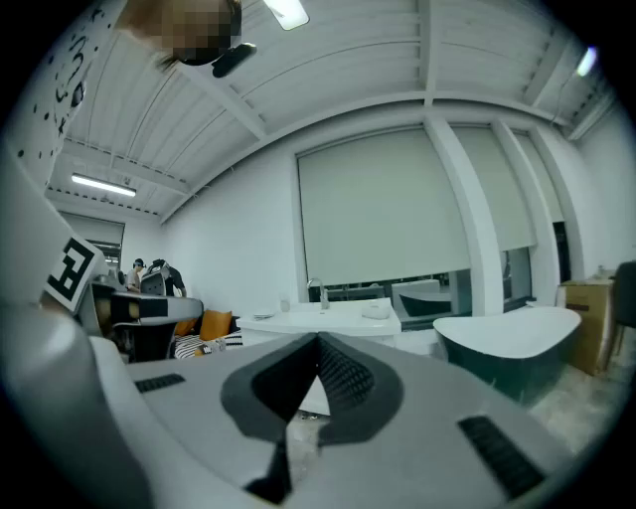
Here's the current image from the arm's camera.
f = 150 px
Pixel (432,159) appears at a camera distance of 1.14 m.
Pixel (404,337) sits 1.13 m from the camera.
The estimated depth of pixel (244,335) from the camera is 0.91 m.
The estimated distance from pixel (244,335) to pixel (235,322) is 0.75 m.
